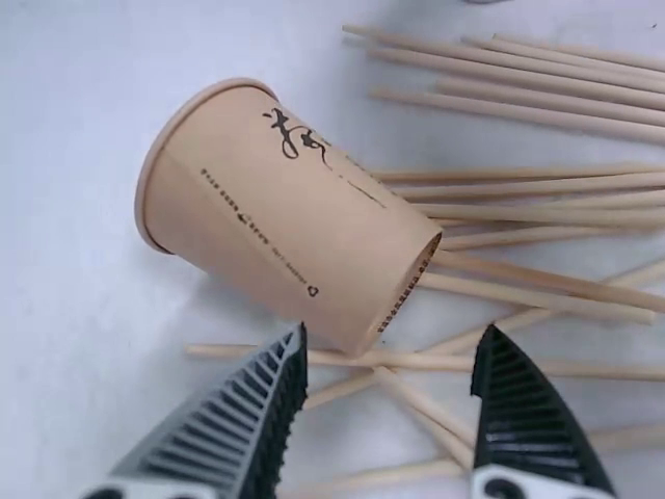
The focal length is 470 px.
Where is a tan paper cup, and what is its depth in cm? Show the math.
Pixel: (245, 194)
Edges: (236, 286), (330, 145)
Span in the image = √((330 - 236)² + (286 - 145)²) = 169 px
True span ≈ 4.9 cm
Distance from the camera = focal length × true span / span in the image = 470 × 4.9 / 169 = 13.6 cm
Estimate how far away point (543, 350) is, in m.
0.16
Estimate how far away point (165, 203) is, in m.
0.14
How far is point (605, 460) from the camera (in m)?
0.14
